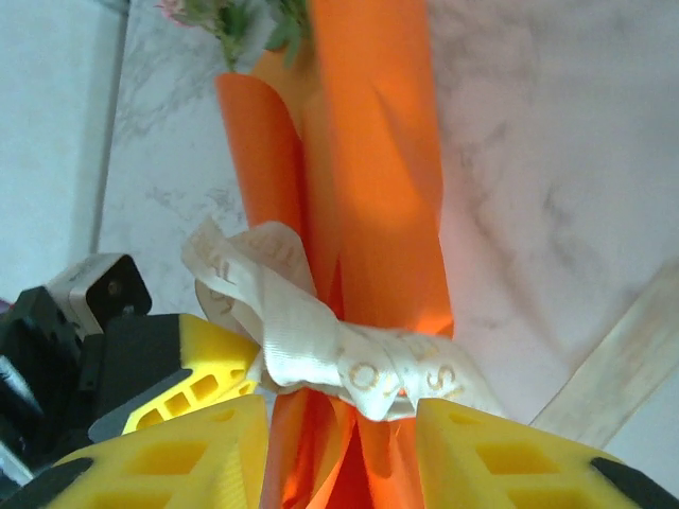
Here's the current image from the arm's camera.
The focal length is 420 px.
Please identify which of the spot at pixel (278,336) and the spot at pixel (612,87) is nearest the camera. The spot at pixel (278,336) is closer to the camera.
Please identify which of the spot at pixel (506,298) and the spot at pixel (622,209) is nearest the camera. The spot at pixel (622,209) is closer to the camera.
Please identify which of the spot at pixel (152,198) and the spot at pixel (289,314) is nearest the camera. The spot at pixel (289,314) is closer to the camera.
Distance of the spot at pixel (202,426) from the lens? The camera is 7 centimeters from the spot at pixel (202,426).
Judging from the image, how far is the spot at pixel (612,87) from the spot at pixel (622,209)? It comes to 5 centimeters.
